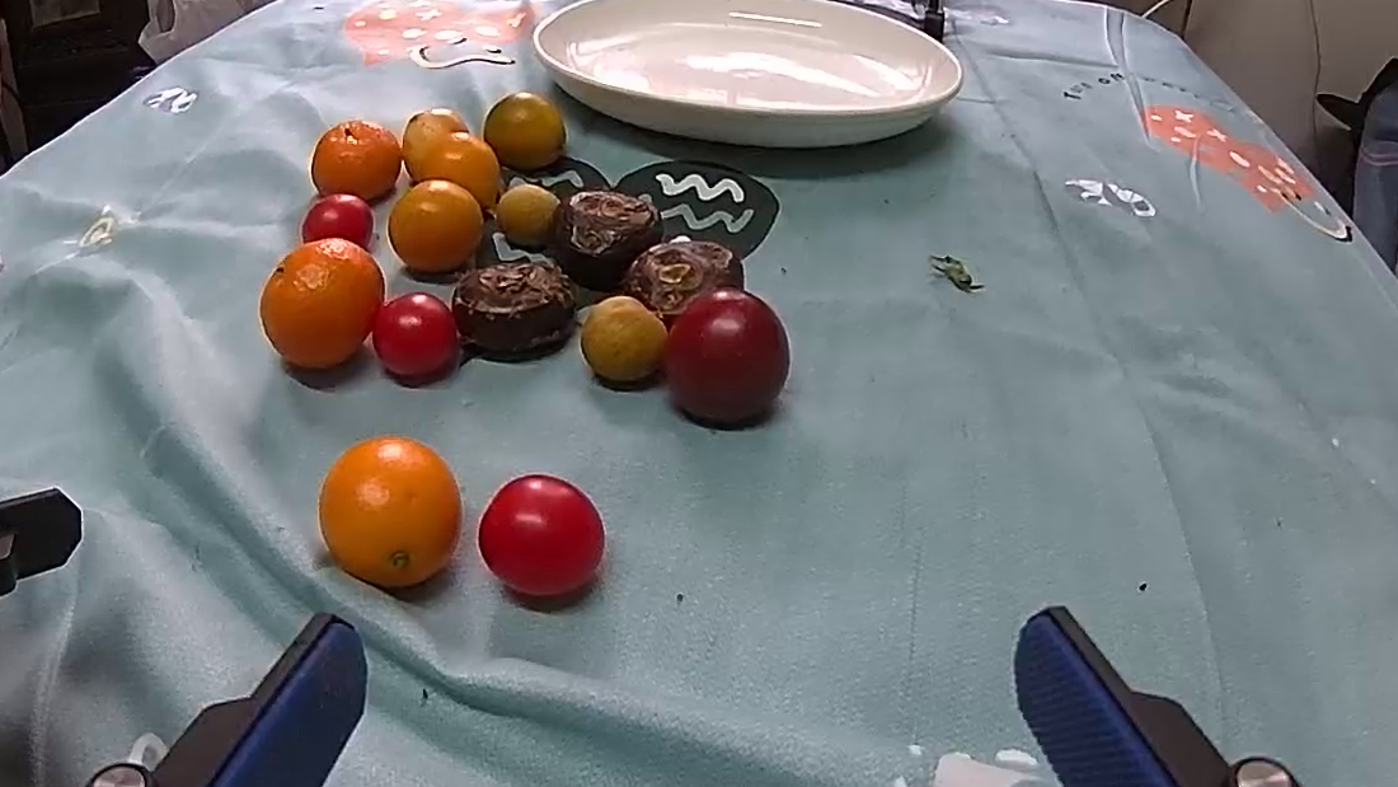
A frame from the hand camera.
Which is more close to camera, the red tomato at pixel [538, 532] or the white plate at pixel [736, 66]? The red tomato
How far into the scene is the yellow-orange round fruit at pixel [389, 509], counting from the camera? Round it. 7 inches
Before the grasp: does the red tomato at pixel [538, 532] fit within a 2 inches grip aperture? Return a boolean. True
